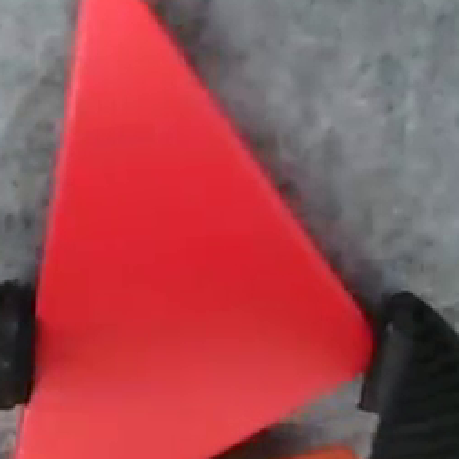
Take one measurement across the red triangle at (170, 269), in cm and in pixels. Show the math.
Real size ≈ 4.1 cm
Endpoints: (44, 252), (349, 295)
Apparent size = √((349 − 44)² + (295 − 252)²) = 308 px
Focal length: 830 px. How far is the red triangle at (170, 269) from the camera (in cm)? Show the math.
Distance from the camera = focal length × real size ÷ apparent size = 830 × 4.1 ÷ 308 = 11.0 cm
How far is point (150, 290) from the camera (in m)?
0.109
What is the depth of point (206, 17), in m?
0.105
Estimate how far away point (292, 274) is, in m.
0.108
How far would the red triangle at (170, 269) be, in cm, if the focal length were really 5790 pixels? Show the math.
Distance from the camera = focal length × real size ÷ apparent size = 5790 × 4.1 ÷ 308 = 77.1 cm
